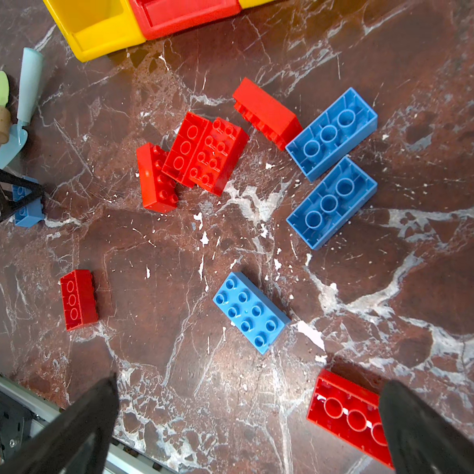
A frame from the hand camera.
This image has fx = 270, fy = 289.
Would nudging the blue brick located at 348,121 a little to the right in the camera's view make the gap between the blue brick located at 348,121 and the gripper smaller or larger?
larger

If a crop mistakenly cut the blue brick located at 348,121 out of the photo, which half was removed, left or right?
right

